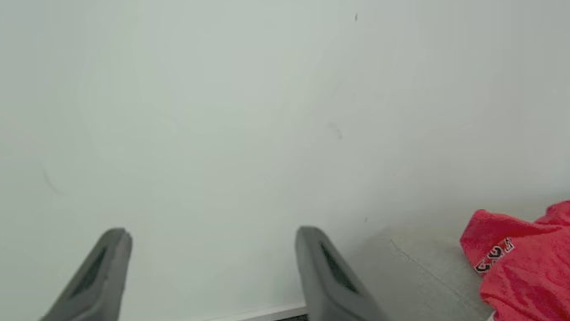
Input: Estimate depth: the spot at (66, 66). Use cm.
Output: 43.5
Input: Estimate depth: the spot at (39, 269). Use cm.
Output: 50.4
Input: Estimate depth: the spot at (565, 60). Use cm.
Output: 91.4
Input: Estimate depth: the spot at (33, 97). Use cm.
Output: 42.6
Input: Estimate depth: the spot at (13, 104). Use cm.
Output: 41.6
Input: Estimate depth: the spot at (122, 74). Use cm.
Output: 47.3
